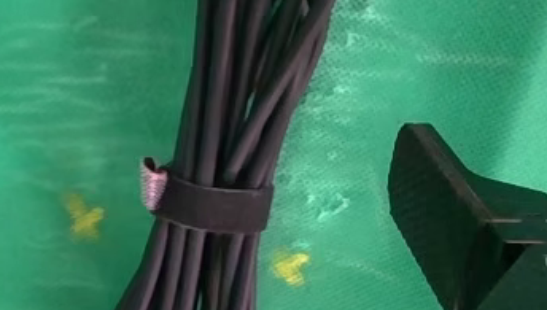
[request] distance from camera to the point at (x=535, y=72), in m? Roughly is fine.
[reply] 0.21 metres
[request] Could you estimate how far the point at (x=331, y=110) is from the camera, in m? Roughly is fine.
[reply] 0.20 metres
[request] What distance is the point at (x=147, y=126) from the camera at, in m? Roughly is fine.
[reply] 0.20 metres
